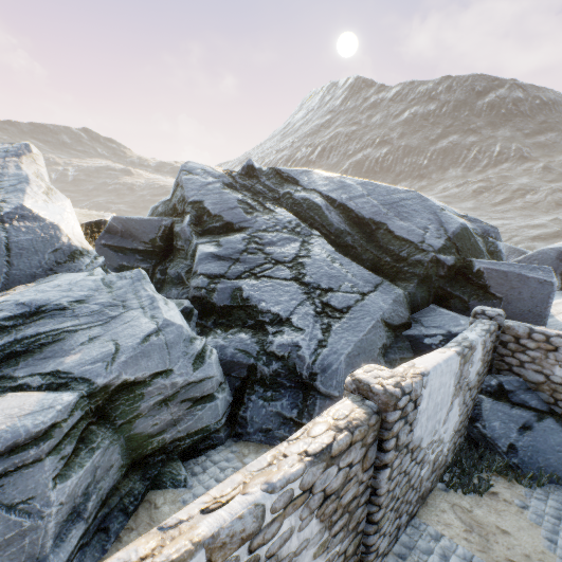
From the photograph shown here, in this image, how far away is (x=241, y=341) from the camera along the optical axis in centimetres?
847

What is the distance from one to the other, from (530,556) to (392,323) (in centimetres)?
528

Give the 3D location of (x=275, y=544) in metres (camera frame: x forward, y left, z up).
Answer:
(2.89, 0.04, -2.31)

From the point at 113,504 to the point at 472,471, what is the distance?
7078 millimetres

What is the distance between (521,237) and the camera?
34.2 meters

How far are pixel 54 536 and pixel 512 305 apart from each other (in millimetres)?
12015

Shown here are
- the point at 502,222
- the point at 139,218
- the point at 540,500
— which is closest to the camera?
the point at 540,500

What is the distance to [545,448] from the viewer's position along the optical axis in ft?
24.2

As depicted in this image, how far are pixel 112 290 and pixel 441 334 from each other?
8979 millimetres

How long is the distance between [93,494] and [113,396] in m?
1.43

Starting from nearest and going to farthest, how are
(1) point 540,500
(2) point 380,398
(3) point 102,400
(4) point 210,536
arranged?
(4) point 210,536 < (2) point 380,398 < (3) point 102,400 < (1) point 540,500

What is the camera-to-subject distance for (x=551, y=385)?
780 centimetres

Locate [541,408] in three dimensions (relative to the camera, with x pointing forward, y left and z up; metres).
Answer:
(7.84, -6.27, -3.06)

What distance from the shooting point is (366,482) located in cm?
406

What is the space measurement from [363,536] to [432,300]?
27.0 ft

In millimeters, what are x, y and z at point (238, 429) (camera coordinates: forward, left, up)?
(7931, 991, -3513)

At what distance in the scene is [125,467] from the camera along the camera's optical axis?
5942mm

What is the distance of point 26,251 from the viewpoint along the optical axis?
915 cm

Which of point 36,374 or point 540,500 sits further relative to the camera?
point 540,500

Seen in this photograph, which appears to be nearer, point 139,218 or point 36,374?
point 36,374

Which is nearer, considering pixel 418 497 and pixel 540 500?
pixel 418 497

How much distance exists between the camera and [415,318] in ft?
34.6

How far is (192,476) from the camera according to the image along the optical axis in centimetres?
667
